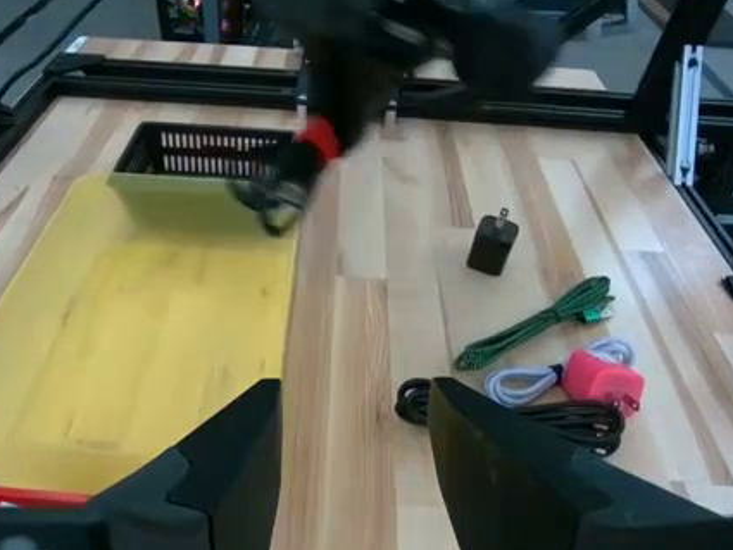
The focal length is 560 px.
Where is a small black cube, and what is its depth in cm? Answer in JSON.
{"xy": [497, 233], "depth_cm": 46.6}
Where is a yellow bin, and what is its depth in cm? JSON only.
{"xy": [131, 335], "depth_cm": 42.6}
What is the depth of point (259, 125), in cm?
66.5
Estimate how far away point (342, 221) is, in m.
0.535
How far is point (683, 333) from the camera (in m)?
0.449
